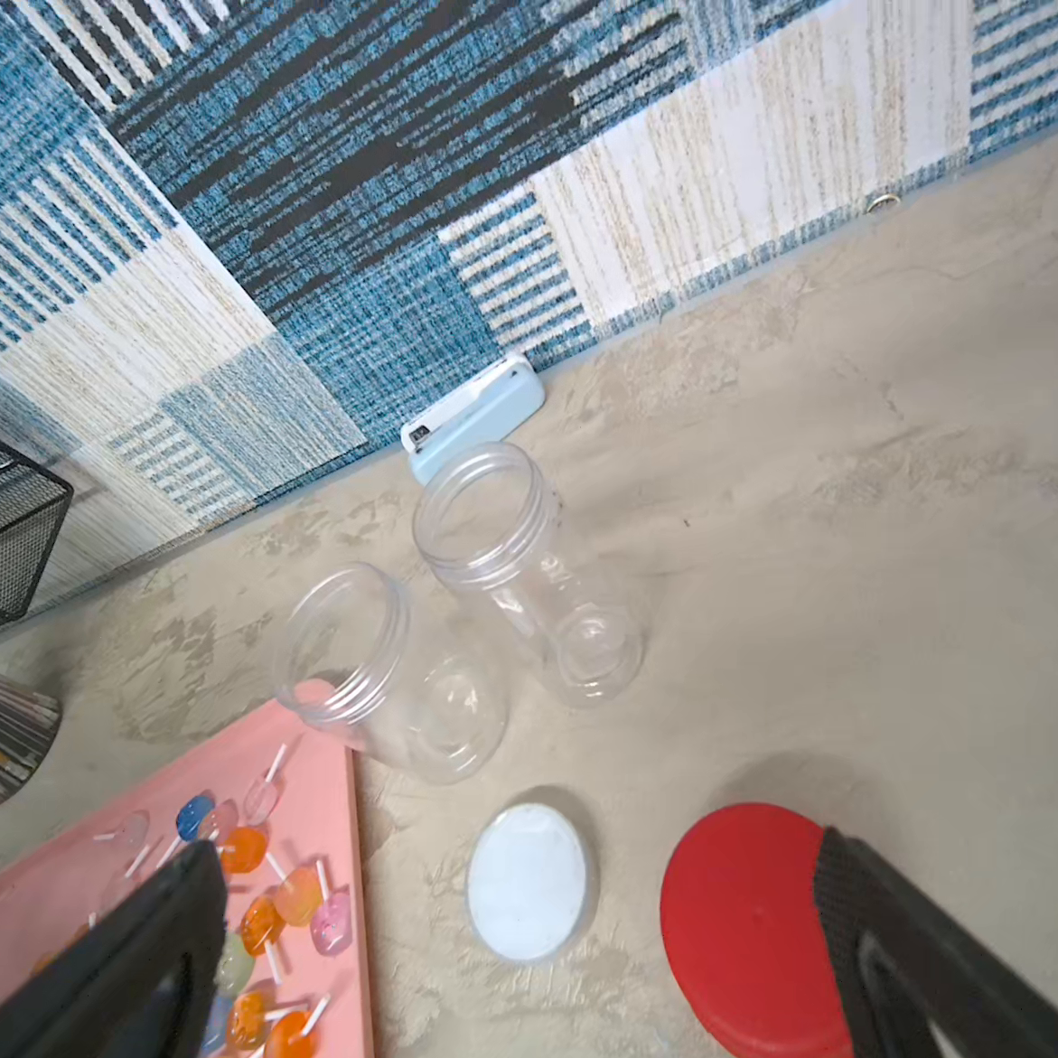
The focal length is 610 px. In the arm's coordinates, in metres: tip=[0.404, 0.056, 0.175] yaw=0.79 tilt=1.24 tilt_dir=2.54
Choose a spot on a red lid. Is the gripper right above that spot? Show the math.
Red lid: at (748, 928)
Where the gripper would land: (723, 1000)
Error right in the picture ~ 0.011 m
Error up in the picture ~ 0.017 m
Picture right, in the arm's axes = (cos(yaw), sin(yaw)) = (cos(0.79), sin(0.79)) = (0.704, 0.710)
Picture up, in the arm's axes = (-sin(yaw), cos(yaw)) = (-0.710, 0.704)
Move = error right * picture right + error up * picture up = 0.011 * (0.704, 0.710) + 0.017 * (-0.710, 0.704) = (-0.004, 0.020) m
Target = tip + move = (0.404, 0.056) + (-0.004, 0.020) = (0.400, 0.076) m
Distance to move = sqrt((-0.004)**2 + 0.020**2) = 0.02040 m
Lined up (within 0.02 m)? 0.02040 >= 0.02, so no
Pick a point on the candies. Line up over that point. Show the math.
Candies: at (242, 851)
Where the gripper would land: (723, 1000)
Error right in the picture ~ -0.244 m
Error up in the picture ~ 0.073 m
Picture right, in the arm's axes = (cos(yaw), sin(yaw)) = (cos(0.79), sin(0.79)) = (0.704, 0.710)
Picture up, in the arm's axes = (-sin(yaw), cos(yaw)) = (-0.710, 0.704)
Move = error right * picture right + error up * picture up = -0.244 * (0.704, 0.710) + 0.073 * (-0.710, 0.704) = (-0.224, -0.122) m
Target = tip + move = (0.404, 0.056) + (-0.224, -0.122) = (0.180, -0.066) m
Distance to move = sqrt((-0.224)**2 + (-0.122)**2) = 0.255 m
Lined up to begin with (within 0.02 m)? 0.255 >= 0.02, so no
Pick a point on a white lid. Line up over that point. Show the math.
White lid: at (527, 883)
Where the gripper would land: (723, 1000)
Error right in the picture ~ -0.075 m
Error up in the picture ~ 0.041 m
Picture right, in the arm's axes = (cos(yaw), sin(yaw)) = (cos(0.79), sin(0.79)) = (0.704, 0.710)
Picture up, in the arm's axes = (-sin(yaw), cos(yaw)) = (-0.710, 0.704)
Move = error right * picture right + error up * picture up = -0.075 * (0.704, 0.710) + 0.041 * (-0.710, 0.704) = (-0.082, -0.024) m
Target = tip + move = (0.404, 0.056) + (-0.082, -0.024) = (0.322, 0.032) m
Distance to move = sqrt((-0.082)**2 + (-0.024)**2) = 0.085 m
Lined up to begin with (within 0.02 m)? 0.085 >= 0.02, so no
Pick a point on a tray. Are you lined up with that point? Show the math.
Tray: at (43, 901)
Where the gripper would land: (723, 1000)
Error right in the picture ~ -0.413 m
Error up in the picture ~ 0.067 m
Picture right, in the arm's axes = (cos(yaw), sin(yaw)) = (cos(0.79), sin(0.79)) = (0.704, 0.710)
Picture up, in the arm's axes = (-sin(yaw), cos(yaw)) = (-0.710, 0.704)
Move = error right * picture right + error up * picture up = -0.413 * (0.704, 0.710) + 0.067 * (-0.710, 0.704) = (-0.338, -0.246) m
Target = tip + move = (0.404, 0.056) + (-0.338, -0.246) = (0.066, -0.190) m
Distance to move = sqrt((-0.338)**2 + (-0.246)**2) = 0.418 m
Lined up (within 0.02 m)? 0.418 >= 0.02, so no
